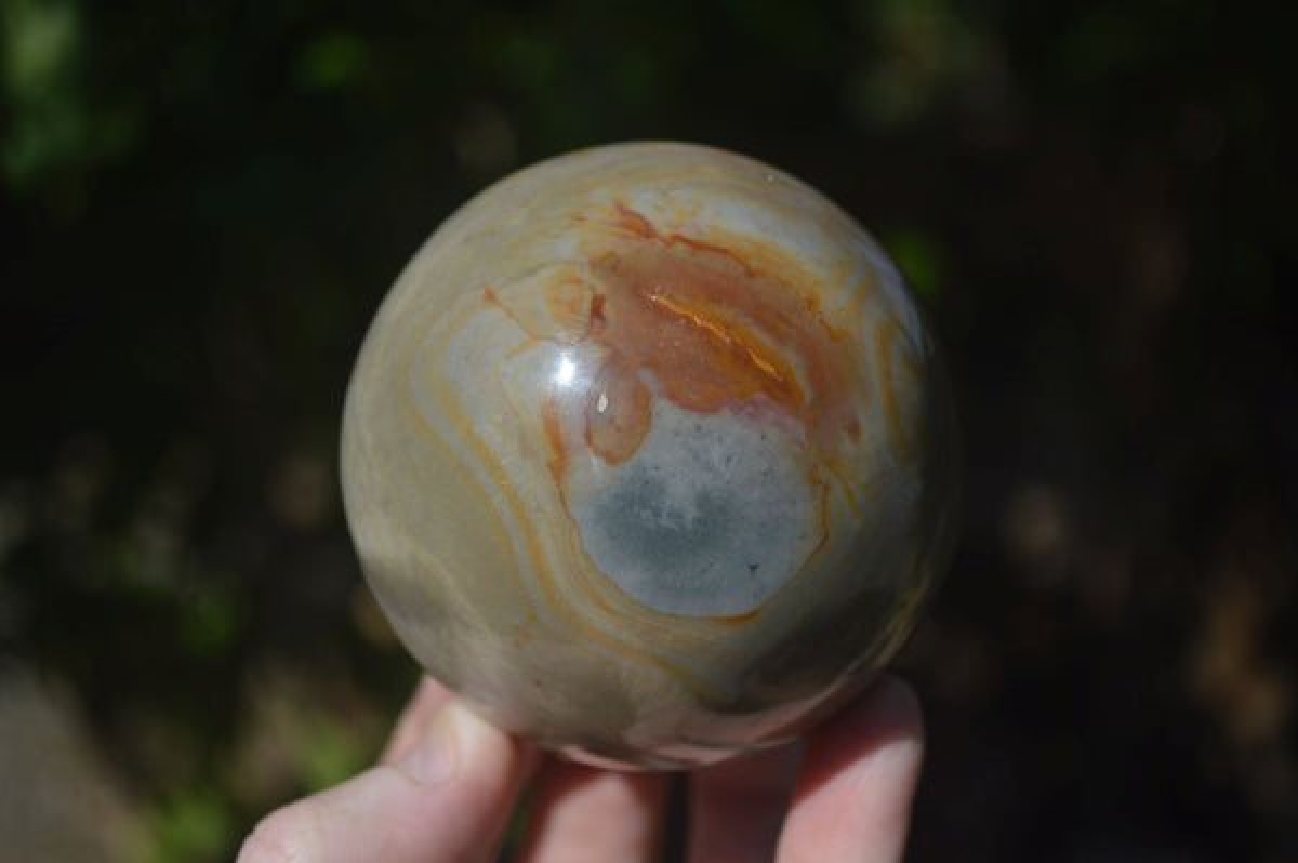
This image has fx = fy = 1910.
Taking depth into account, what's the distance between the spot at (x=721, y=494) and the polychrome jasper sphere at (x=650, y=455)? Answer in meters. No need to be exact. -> about 0.01 m
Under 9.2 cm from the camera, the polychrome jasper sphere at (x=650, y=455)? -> no
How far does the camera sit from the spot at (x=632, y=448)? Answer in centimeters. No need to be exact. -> about 22 cm
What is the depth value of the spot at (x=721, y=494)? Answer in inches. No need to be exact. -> about 9 in
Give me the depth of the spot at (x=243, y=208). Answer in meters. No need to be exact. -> about 0.30 m
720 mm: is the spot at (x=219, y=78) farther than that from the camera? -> no
